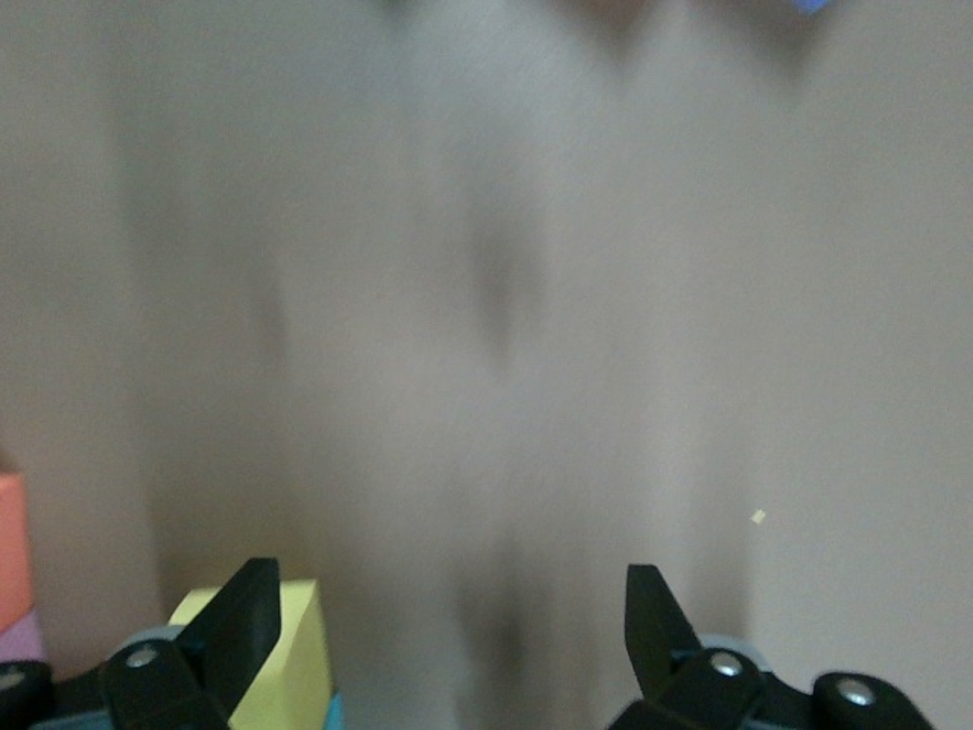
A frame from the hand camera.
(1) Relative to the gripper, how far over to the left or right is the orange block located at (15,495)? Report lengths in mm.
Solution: 190 mm left.
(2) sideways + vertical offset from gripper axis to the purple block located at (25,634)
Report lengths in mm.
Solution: 191 mm left / 59 mm down.
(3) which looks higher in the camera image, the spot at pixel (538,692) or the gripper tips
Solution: The gripper tips.
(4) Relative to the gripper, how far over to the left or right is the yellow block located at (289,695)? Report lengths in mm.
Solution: 64 mm left.
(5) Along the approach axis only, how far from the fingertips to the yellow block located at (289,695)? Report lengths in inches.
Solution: 1.8 in.
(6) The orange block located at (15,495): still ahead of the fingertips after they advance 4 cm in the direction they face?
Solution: Yes.
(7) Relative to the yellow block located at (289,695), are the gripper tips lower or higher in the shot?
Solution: Higher.
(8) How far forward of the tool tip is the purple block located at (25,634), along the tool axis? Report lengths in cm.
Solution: 8.4 cm.
